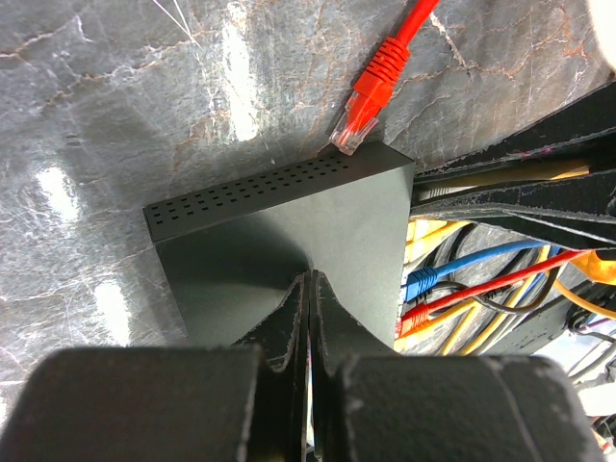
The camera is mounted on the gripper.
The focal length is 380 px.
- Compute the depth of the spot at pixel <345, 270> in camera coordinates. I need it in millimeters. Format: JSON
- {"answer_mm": 160}
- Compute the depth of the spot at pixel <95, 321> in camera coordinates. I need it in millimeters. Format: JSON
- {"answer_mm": 147}
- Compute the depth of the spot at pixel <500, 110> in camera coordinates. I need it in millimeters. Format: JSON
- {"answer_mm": 200}
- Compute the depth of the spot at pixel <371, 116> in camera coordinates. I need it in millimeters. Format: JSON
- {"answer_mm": 146}
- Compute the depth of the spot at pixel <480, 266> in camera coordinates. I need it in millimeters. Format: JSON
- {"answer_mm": 296}
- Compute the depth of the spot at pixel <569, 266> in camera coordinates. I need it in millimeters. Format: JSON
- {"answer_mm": 413}
